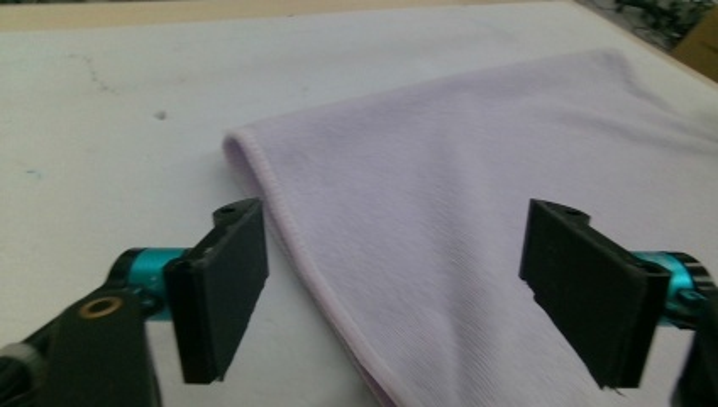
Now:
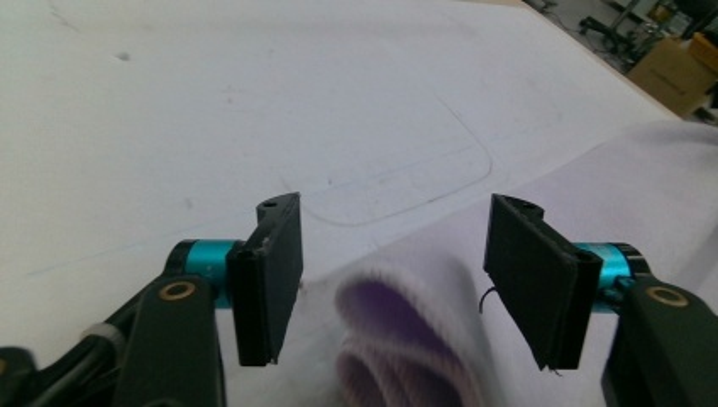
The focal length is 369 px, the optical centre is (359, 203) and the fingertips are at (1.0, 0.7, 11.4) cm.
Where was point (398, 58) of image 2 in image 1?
[435, 78]
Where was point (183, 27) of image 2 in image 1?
[216, 74]
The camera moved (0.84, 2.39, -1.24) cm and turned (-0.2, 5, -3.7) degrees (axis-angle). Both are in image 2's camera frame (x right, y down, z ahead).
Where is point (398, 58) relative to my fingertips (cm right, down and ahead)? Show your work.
Match in image 1: (435, 78)
Lens distortion: small
With the camera's turn undone = (435, 78) rotated by (0.2, -5, 3.7) degrees = (410, 83)
Parallax in y = 83 - 58 = 25 px
Pixels from centre = 83 - 203 = -120 px
Depth = (focal length * move down - pixels from centre * move ahead) / parallax = (369 * 2.39 - (-120) * (-1.24)) / 25 = (881.91 - 148.8) / 25 = 733.11 / 25 = 29.3 cm
Right of the camera = (x - centre x) * depth / focal length = (398 - 359) * 29.3 / 369 = 3.1 cm
Down from the camera = (y - centre y) * depth / focal length = (58 - 203) * 29.3 / 369 = -11.5 cm
Offset = (right, down, depth) - fingertips = (3.1, -11.5, 29.3) - (1.0, 0.7, 11.4) = (2.1, -12.2, 17.9) cm
Between the fingers? no
